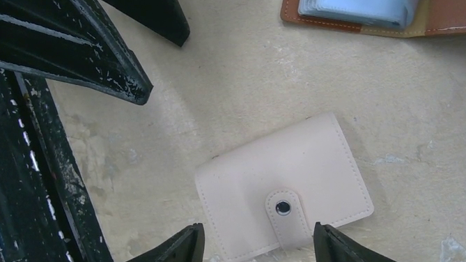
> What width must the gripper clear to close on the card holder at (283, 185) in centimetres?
Around 10.4 cm.
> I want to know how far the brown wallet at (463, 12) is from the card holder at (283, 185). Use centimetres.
Around 15.0 cm.
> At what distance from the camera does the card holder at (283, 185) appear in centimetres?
Around 19.6 cm.
